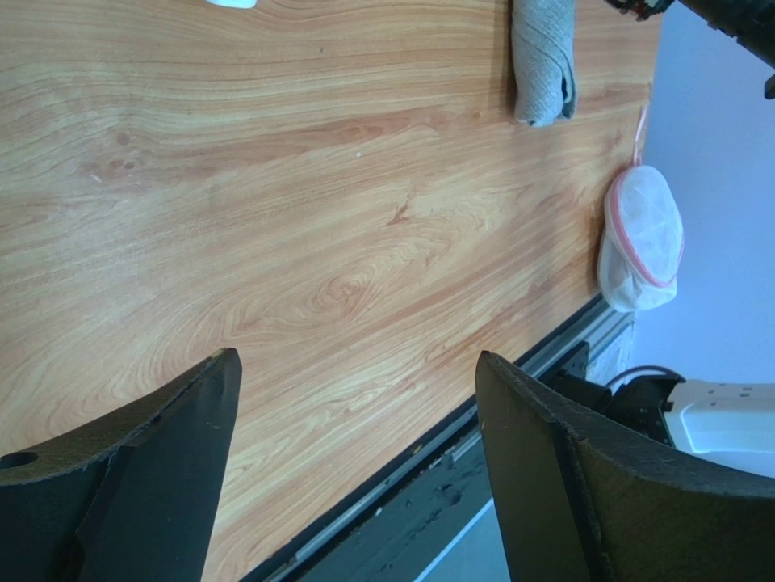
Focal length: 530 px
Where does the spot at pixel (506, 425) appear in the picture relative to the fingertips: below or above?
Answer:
below
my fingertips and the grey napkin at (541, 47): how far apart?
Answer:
35.0 cm
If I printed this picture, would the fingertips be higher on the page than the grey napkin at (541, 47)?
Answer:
no
